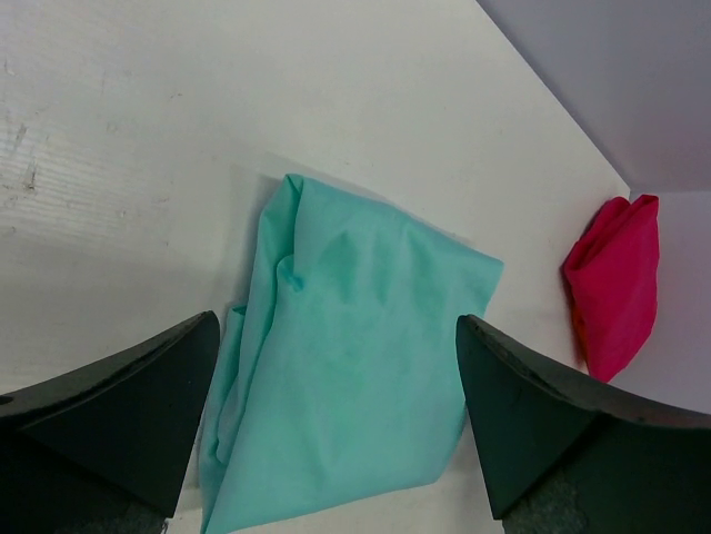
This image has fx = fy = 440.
1. How much further from the lens than the point at (x=230, y=356) is the point at (x=684, y=131)?
277 mm
2. From the point at (x=223, y=57), how far is the point at (x=339, y=195)?
107 mm
3. Give me the direct distance from the point at (x=46, y=106) to the point at (x=257, y=375).
177 mm
